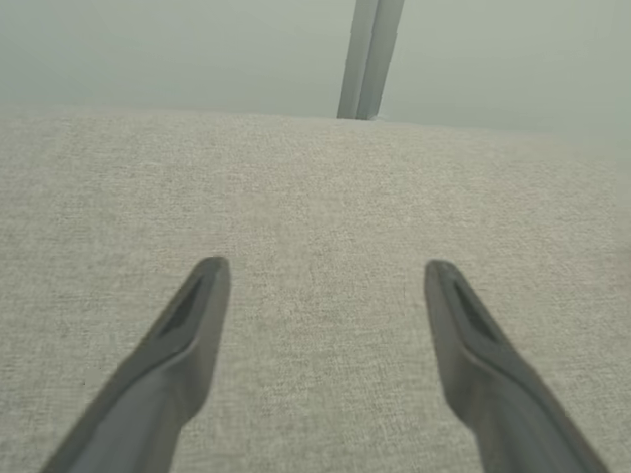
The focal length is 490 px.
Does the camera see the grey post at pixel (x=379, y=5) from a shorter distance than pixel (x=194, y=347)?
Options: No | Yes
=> No
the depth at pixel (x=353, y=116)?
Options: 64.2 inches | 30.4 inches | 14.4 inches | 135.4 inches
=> 30.4 inches
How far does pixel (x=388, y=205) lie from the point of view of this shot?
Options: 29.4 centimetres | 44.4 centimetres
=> 29.4 centimetres
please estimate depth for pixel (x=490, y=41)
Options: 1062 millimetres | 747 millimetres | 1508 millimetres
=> 747 millimetres
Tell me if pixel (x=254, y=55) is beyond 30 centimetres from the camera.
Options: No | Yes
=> Yes
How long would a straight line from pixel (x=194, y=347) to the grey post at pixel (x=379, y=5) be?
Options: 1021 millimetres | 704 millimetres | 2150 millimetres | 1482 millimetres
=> 704 millimetres
